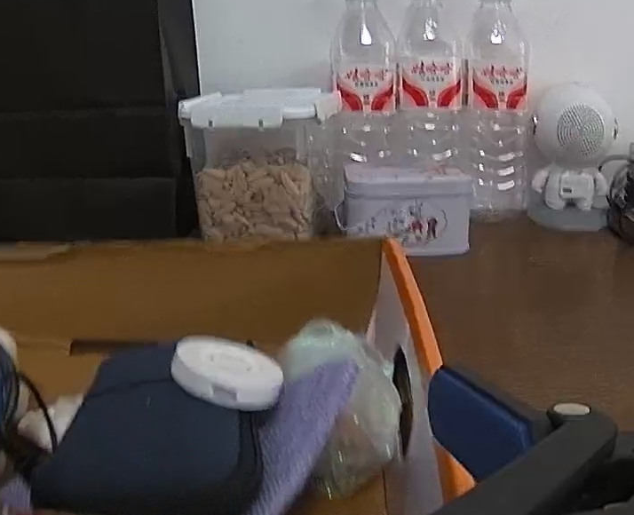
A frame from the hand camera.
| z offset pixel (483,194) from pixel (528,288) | 13.1 cm |
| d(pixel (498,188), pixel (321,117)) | 19.8 cm |
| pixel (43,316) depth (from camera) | 38.6 cm |
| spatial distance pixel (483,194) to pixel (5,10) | 47.8 cm |
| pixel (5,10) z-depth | 52.7 cm |
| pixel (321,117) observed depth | 51.9 cm |
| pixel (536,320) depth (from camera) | 42.6 cm |
